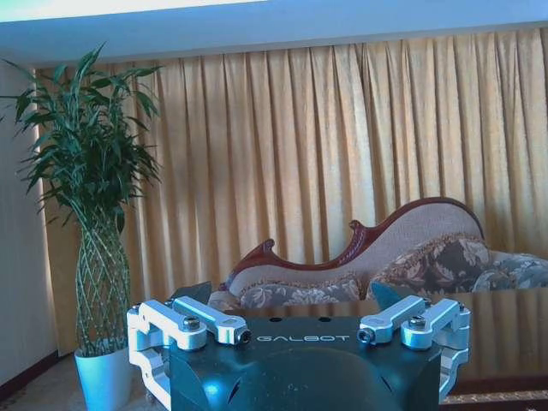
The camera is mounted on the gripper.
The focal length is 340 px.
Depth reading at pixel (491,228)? 2.7 m.
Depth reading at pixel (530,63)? 2.7 m.
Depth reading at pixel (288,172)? 2.7 m.
